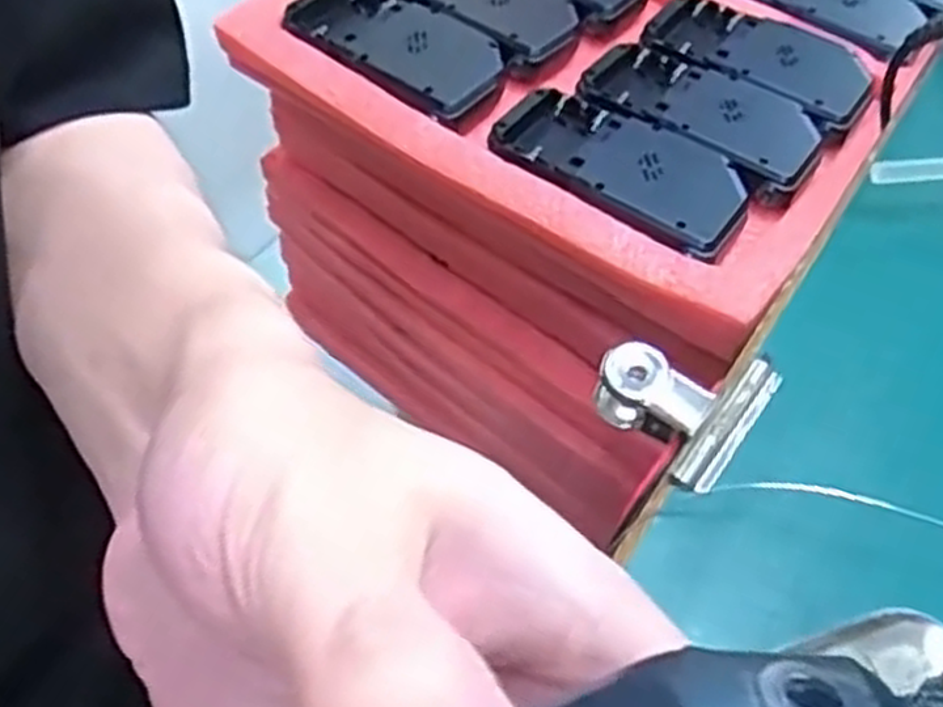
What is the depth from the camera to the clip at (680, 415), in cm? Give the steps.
Edge pixels: (606, 351), (744, 442)
Actual span across the line of sight ~ 4.8 cm
Span in pixels = sqrt((744 - 606)**2 + (442 - 351)**2) = 165 px
Focal length ~ 990 px
Distance = focal length * actual span / span in pixels = 990 * 4.8 / 165 = 28.8 cm
